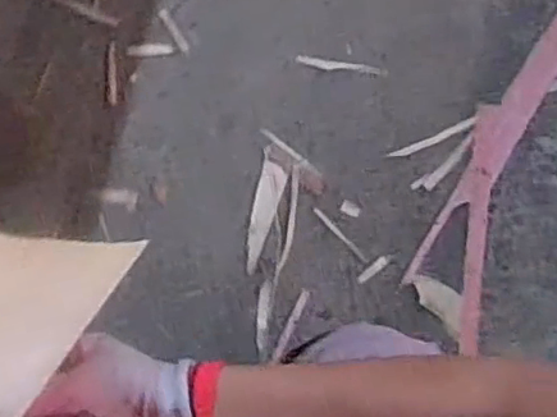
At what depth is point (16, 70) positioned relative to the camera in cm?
150.7

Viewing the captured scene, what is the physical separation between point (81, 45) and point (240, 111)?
0.34 m

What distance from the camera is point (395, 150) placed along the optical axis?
1.55m

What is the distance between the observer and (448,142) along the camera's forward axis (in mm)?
1548

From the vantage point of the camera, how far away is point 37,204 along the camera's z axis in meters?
1.53

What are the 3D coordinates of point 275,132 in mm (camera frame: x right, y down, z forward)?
(-5, -154, 1534)

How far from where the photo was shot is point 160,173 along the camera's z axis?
1526 mm

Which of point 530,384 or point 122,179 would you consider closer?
point 530,384

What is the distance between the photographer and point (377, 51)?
1558 mm

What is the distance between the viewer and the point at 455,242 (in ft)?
5.07

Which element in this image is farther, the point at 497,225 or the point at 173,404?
the point at 497,225

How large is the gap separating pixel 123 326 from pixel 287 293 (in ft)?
1.08

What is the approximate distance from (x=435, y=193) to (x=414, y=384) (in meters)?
1.06

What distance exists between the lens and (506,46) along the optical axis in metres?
1.56

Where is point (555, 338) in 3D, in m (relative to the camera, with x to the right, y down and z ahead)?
(0.541, 0.254, 1.499)

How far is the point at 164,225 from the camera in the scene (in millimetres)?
1523

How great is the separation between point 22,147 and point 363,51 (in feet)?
2.35

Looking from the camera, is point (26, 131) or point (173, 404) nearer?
point (173, 404)

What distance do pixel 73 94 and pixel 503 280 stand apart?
3.124 feet

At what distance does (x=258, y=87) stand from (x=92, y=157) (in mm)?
363

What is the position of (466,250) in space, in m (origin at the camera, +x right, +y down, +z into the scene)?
(0.380, 0.084, 1.546)
